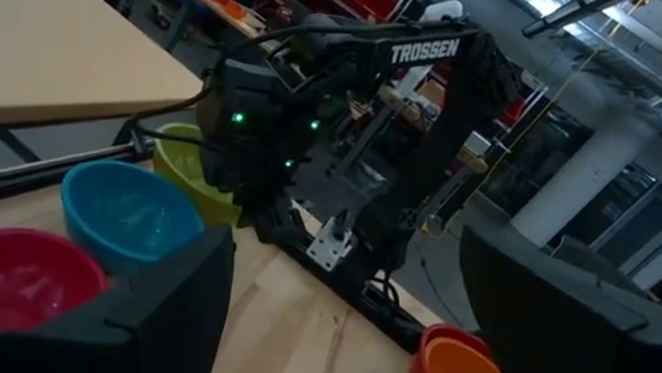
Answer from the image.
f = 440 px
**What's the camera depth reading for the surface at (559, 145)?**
4948 mm

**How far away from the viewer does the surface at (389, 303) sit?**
736 mm

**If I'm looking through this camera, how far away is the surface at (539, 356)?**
79 mm

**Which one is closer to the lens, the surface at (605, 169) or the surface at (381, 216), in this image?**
the surface at (381, 216)

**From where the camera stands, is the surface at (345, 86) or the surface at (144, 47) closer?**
the surface at (345, 86)

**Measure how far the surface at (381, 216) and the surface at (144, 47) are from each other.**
652 mm

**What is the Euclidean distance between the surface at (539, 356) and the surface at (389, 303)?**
680 mm

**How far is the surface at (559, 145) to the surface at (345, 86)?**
5226 mm

